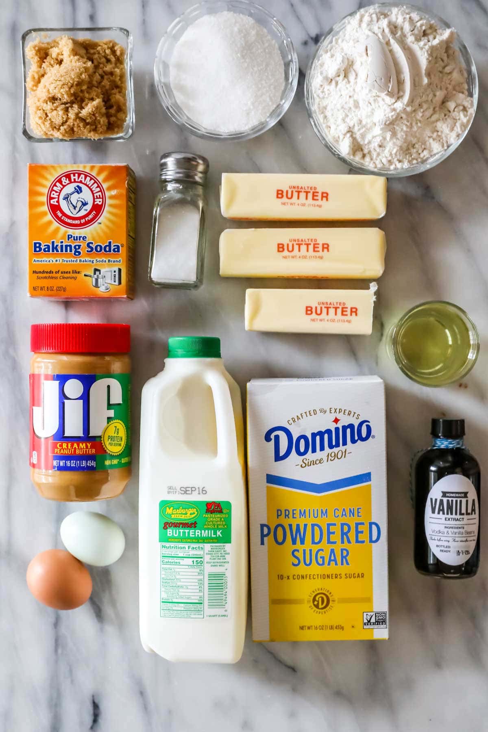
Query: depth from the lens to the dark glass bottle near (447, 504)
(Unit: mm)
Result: 580
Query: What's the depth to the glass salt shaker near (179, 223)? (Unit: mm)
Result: 601
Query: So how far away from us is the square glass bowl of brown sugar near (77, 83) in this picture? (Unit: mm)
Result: 578
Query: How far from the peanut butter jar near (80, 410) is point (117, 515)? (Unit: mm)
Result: 105
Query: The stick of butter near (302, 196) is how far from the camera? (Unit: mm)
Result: 599
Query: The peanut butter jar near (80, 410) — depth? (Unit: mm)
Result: 573
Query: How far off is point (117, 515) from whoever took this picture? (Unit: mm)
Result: 633
